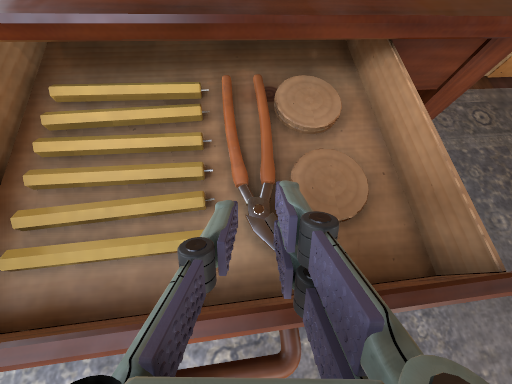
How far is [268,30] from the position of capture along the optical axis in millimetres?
232

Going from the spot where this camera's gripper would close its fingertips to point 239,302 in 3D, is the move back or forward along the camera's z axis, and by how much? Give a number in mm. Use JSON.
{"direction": "forward", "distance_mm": 91}

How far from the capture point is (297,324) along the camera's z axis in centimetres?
14.9

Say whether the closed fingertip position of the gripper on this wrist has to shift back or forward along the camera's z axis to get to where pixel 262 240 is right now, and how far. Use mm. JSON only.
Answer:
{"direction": "forward", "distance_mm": 104}

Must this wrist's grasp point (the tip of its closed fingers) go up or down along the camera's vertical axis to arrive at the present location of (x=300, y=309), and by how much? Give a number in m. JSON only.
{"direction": "down", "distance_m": 0.031}

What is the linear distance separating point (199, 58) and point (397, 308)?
0.377 metres

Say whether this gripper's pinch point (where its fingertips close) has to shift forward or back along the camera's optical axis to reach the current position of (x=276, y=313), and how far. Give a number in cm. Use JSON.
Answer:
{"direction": "forward", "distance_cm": 2.1}

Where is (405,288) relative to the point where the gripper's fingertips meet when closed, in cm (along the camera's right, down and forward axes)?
(10.7, 4.9, 3.5)

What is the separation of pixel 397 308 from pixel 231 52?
1.227 feet

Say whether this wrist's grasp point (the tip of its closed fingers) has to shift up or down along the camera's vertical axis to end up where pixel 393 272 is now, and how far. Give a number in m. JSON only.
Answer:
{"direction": "down", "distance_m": 0.064}

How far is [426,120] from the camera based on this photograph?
24.0cm

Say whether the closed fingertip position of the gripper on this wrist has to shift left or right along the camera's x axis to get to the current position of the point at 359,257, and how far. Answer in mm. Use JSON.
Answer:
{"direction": "right", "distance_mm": 110}

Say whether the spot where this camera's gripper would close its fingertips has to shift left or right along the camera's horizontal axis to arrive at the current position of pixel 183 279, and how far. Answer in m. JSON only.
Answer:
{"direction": "left", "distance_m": 0.024}

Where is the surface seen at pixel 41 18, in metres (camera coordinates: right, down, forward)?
(-0.189, -0.153, 0.202)

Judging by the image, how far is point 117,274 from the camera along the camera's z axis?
22.1 centimetres

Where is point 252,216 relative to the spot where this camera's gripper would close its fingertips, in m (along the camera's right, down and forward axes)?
(-0.004, 0.005, 0.109)

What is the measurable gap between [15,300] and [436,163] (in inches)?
16.55

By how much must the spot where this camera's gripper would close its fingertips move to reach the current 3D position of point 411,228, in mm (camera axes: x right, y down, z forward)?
(177, 21, 131)

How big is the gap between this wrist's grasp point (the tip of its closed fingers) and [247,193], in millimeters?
121

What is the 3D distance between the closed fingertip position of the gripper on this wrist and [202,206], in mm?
122
